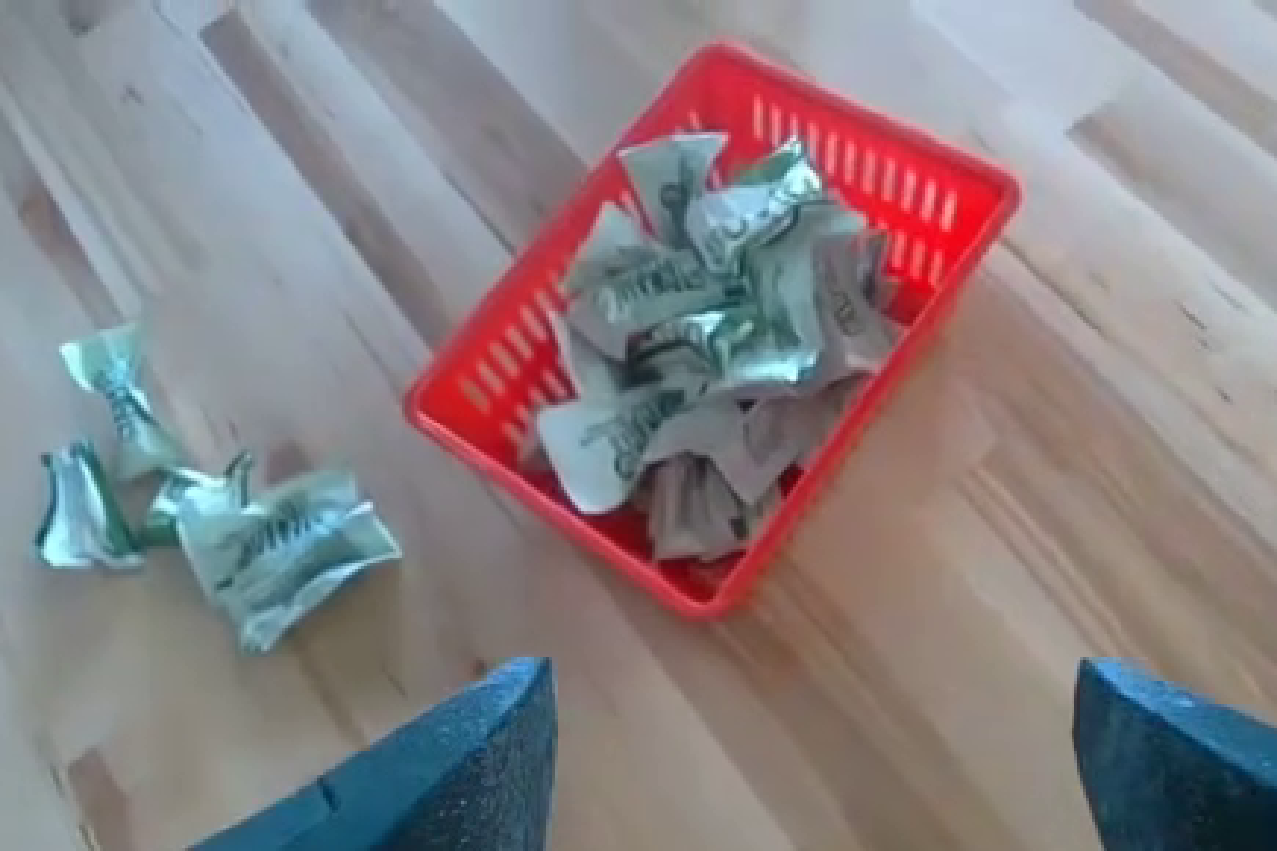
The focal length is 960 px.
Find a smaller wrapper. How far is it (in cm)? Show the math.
Pixel: (86, 541)
Endpoints: (89, 444), (89, 567)
Span in the image = 567 - 444 = 123 px
Physical span ≈ 4.4 cm
Depth = focal length × physical span / span in the image = 960 × 4.4 / 123 = 34.3 cm
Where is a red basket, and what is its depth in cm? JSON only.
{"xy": [929, 192], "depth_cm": 28.6}
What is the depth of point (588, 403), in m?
0.284
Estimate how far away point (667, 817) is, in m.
0.282
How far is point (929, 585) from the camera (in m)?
0.294
